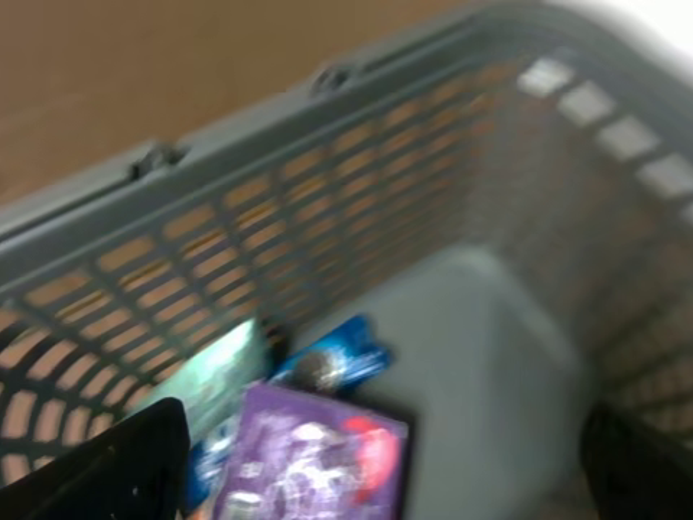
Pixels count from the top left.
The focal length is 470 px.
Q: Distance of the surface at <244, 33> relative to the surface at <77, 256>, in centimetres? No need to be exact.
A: Roughly 23 centimetres
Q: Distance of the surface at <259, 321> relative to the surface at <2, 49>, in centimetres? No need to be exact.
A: Roughly 25 centimetres
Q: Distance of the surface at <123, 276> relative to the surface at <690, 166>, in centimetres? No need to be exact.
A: Roughly 33 centimetres
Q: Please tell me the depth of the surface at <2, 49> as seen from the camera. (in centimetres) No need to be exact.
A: Roughly 32 centimetres
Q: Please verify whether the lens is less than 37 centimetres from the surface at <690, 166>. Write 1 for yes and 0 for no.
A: 1
